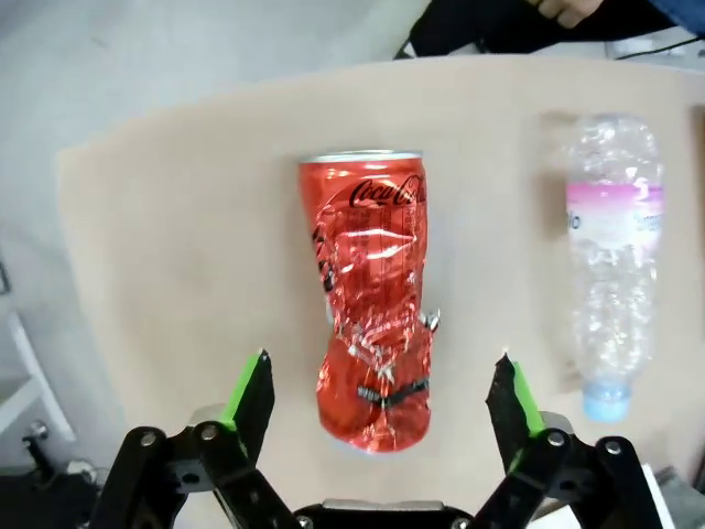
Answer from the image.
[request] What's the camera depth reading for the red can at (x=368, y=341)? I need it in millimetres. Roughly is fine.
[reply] I'd say 154 millimeters.
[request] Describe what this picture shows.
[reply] A black gripper with green-edged fingers is above a beige surface holding a crushed red can and a clear plastic bottle, with part of a person visible at the top.
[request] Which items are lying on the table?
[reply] A crushed soda can, a plastic bottle
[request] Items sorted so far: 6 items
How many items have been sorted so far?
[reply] So far, 6 items have been sorted.
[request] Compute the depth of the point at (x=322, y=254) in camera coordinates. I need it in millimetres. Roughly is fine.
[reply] Somewhere near 146 millimeters.
